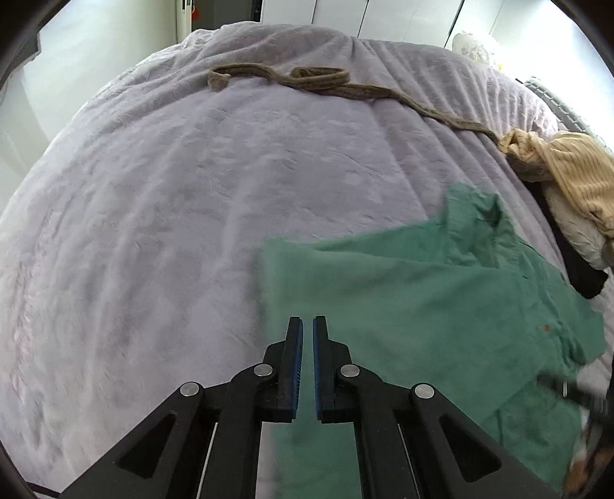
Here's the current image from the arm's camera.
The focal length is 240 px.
Prompt: Check whether the camera can see a lilac bedspread.
Response: yes

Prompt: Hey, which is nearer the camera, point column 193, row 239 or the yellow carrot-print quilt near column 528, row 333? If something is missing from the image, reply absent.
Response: absent

Prompt: distance camera the brown knitted belt near column 326, row 82
A rough figure will do. If something is missing from the image, reply absent.
Response: 40 centimeters

Prompt: Locate the green shirt with one point. If something is missing from the image, reply absent.
Response: column 422, row 307

